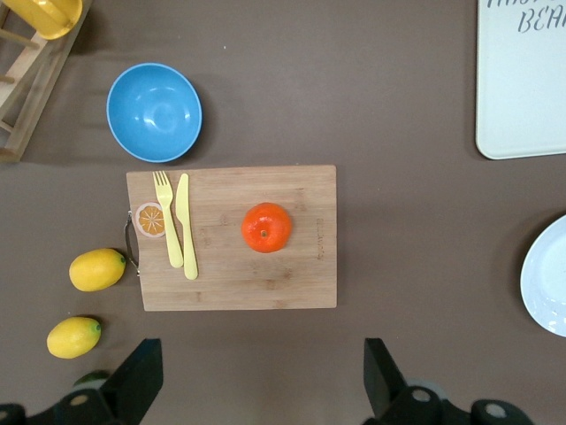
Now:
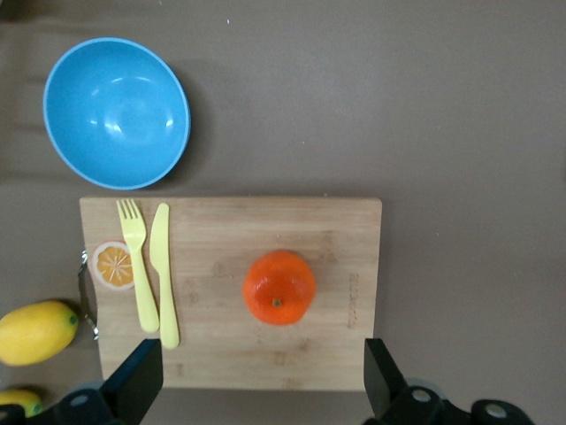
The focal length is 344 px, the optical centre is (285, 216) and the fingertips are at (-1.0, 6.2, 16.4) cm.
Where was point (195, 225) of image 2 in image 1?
[206, 188]
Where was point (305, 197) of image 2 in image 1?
[282, 165]
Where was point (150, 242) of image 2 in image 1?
[176, 201]
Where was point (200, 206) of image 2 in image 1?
[210, 175]
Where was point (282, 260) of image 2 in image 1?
[267, 207]
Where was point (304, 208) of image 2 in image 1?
[282, 173]
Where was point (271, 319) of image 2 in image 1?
[260, 246]
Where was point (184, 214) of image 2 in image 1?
[199, 181]
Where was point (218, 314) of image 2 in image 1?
[225, 253]
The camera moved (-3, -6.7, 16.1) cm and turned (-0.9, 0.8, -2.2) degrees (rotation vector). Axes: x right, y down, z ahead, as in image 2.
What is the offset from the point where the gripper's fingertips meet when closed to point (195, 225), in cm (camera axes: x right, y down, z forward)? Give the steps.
In image 1: (206, 188)
Lens distortion: small
With the camera's turn undone = (206, 188) rotated by (0.9, -0.8, 2.2) degrees = (202, 179)
Parallax in y = 179 - 225 = -46 px
Pixels from centre = 179 - 216 = -37 px
Depth = (focal length * move down - pixels from centre * move ahead) / parallax = (344 * (-6.7) - (-37) * 16.1) / (-46) = (-2304.8 - (-595.7)) / (-46) = -1709.1 / (-46) = 37.2 cm
Right of the camera = (x - centre x) * depth / focal length = (195 - 285) * 37.2 / 344 = -9.7 cm
Down from the camera = (y - centre y) * depth / focal length = (225 - 216) * 37.2 / 344 = 1.0 cm
From the fingertips = (right, down, depth) - fingertips = (-9.7, 1.0, 37.2) - (-1.0, 6.2, 16.4) = (-8.7, -5.2, 20.8) cm
Between the fingers? no
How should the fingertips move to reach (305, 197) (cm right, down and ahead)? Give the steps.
In image 1: (282, 165)
Lens distortion: small
With the camera's turn undone = (282, 165) rotated by (0.9, -0.8, 2.2) degrees = (279, 159)
Parallax in y = 159 - 197 = -38 px
Pixels from centre = 159 - 216 = -57 px
Depth = (focal length * move down - pixels from centre * move ahead) / parallax = (344 * (-6.7) - (-57) * 16.1) / (-38) = (-2304.8 - (-917.7)) / (-38) = -1387.1 / (-38) = 36.5 cm
Right of the camera = (x - centre x) * depth / focal length = (305 - 285) * 36.5 / 344 = 2.1 cm
Down from the camera = (y - centre y) * depth / focal length = (197 - 216) * 36.5 / 344 = -2.0 cm
From the fingertips = (right, down, depth) - fingertips = (2.1, -2.0, 36.5) - (-1.0, 6.2, 16.4) = (3.1, -8.2, 20.1) cm
Between the fingers? no
